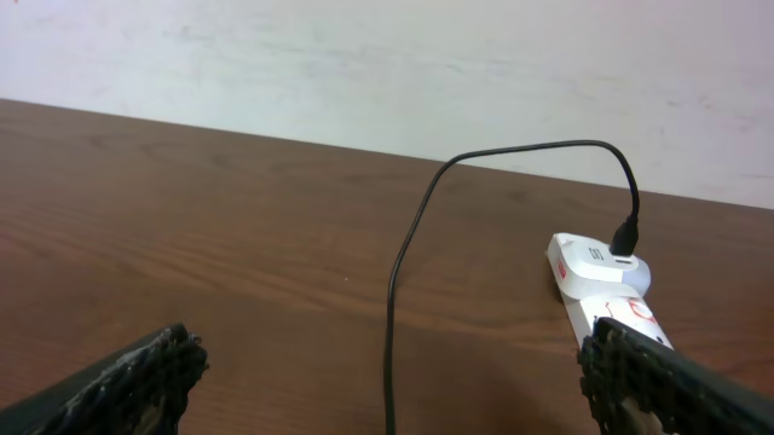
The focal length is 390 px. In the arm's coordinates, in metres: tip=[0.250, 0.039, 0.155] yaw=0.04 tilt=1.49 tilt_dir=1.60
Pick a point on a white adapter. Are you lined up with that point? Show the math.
White adapter: at (602, 279)
Where the gripper would land if lowered straight down: below the picture
Gap right in the picture ~ 0.186 m
Gap up in the picture ~ 0.188 m
Picture right, in the arm's axes = (cos(yaw), sin(yaw)) = (cos(0.04), sin(0.04)) = (0.999, 0.040)
Picture up, in the arm's axes = (-sin(yaw), cos(yaw)) = (-0.040, 0.999)
Move = gap right * picture right + gap up * picture up = 0.186 * (0.999, 0.040) + 0.188 * (-0.040, 0.999) = (0.178, 0.195) m
Target = tip + move = (0.250, 0.039) + (0.178, 0.195) = (0.428, 0.234) m
Distance to move = sqrt(0.178**2 + 0.195**2) = 0.264 m
Lined up (within 0.02 m)? 0.264 >= 0.02, so no
